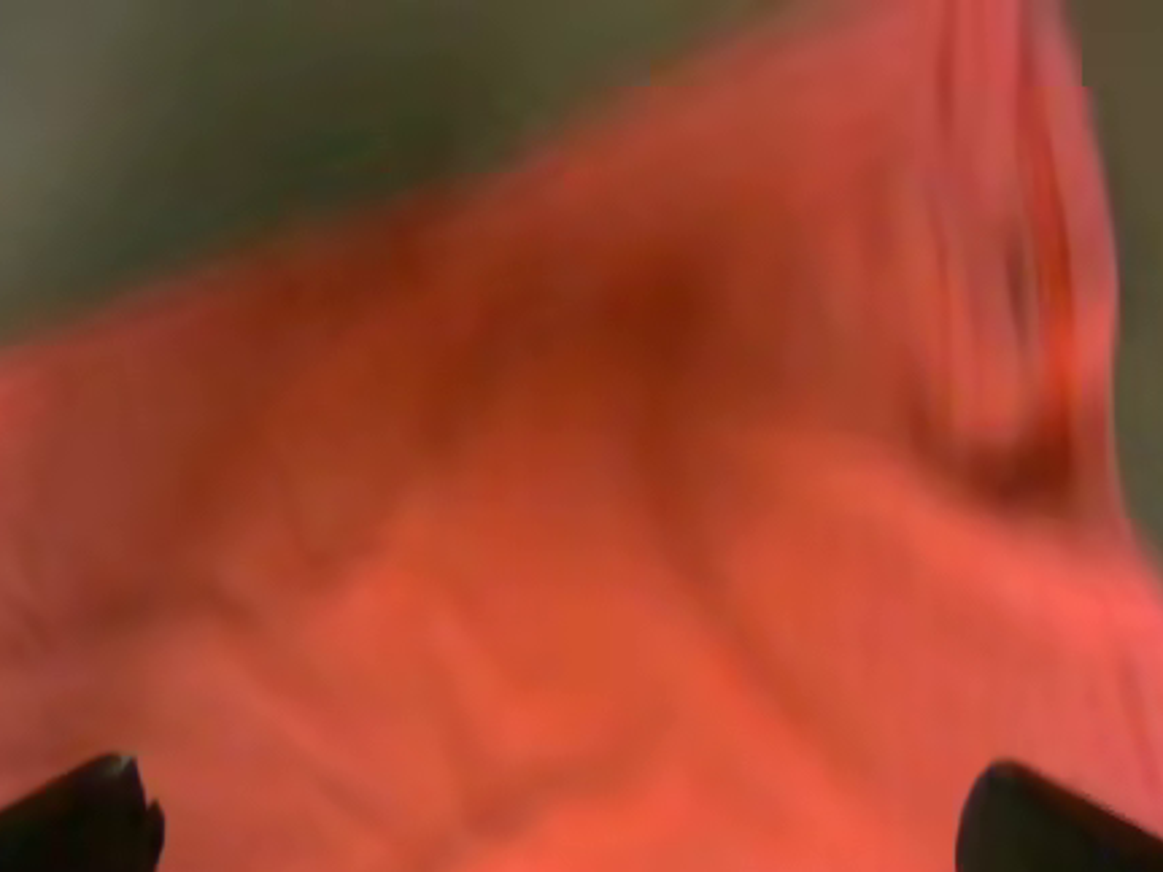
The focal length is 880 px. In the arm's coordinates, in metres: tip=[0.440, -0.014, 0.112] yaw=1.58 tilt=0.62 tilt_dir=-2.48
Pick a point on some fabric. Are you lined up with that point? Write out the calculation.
Fabric: at (543, 525)
Going straight down, the gripper lands at: (763, 658)
Offset right in the image ≈ -0.057 m
Offset up in the image ≈ 0.032 m
Image right, in the arm's axes = (cos(yaw), sin(yaw)) = (cos(1.58), sin(1.58)) = (-0.009, 1.000)
Image up, in the arm's axes = (-sin(yaw), cos(yaw)) = (-1.000, -0.009)
Move = offset right × image right + offset up × image up = -0.057 × (-0.009, 1.000) + 0.032 × (-1.000, -0.009) = (-0.031, -0.057) m
Target = tip + move = (0.440, -0.014) + (-0.031, -0.057) = (0.409, -0.071) m
Distance to move = √((-0.031)² + (-0.057)²) = 0.065 m
Lined up (within 0.02 m)? 0.065 ≥ 0.02, so no
